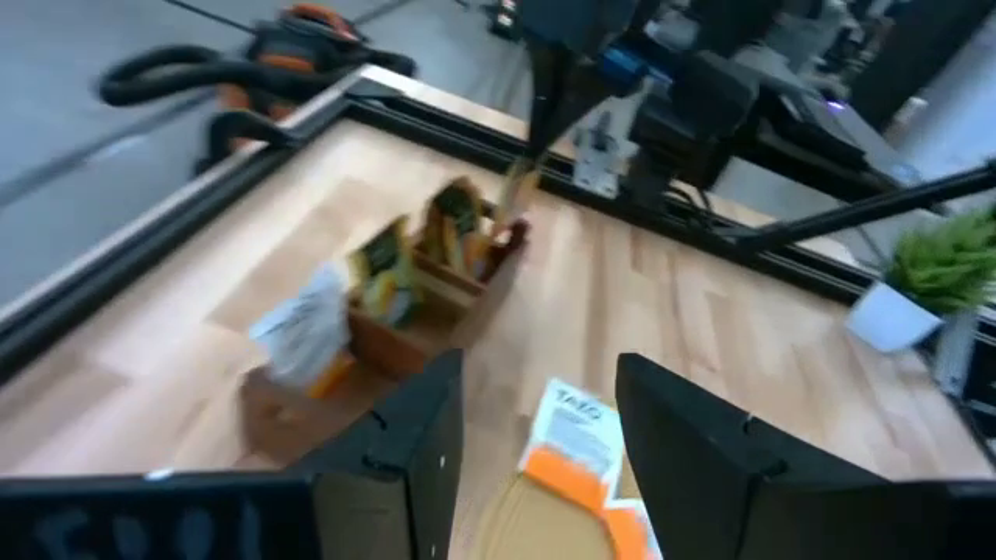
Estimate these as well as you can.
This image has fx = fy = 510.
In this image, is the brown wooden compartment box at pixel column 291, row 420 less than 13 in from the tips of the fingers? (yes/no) yes
